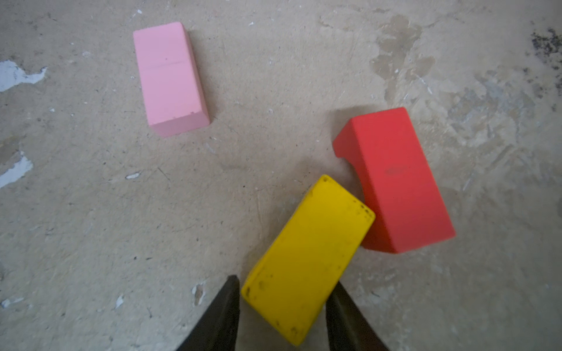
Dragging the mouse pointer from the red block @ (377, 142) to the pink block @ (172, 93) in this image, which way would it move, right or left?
Left.
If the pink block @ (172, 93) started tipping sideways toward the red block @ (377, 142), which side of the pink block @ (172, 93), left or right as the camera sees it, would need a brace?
Right.
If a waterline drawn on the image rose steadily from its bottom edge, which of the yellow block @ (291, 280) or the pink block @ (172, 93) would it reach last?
The pink block.
